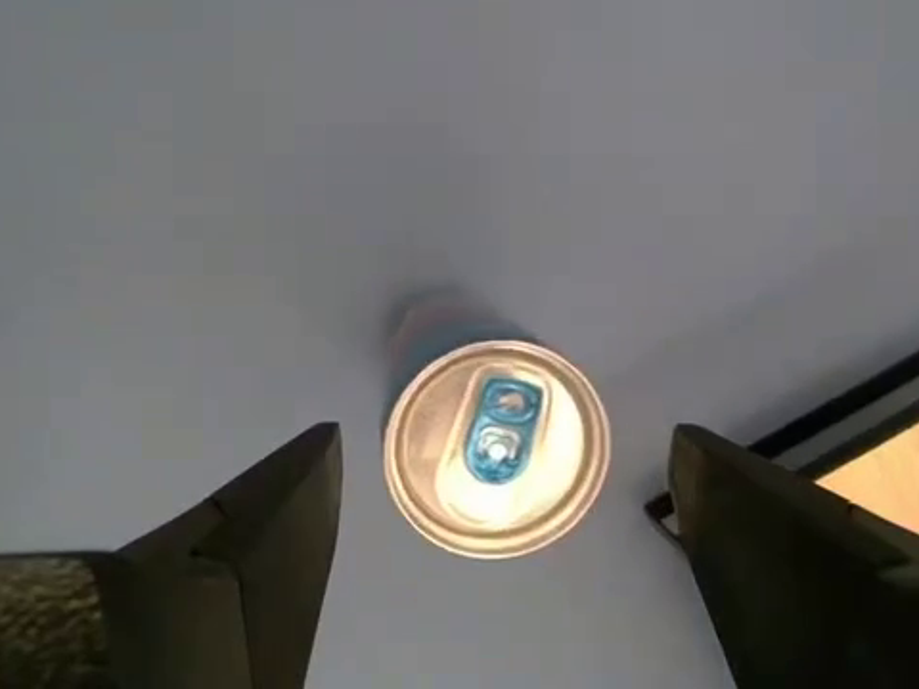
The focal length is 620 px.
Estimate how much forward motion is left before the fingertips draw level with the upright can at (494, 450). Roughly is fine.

3 cm ahead.

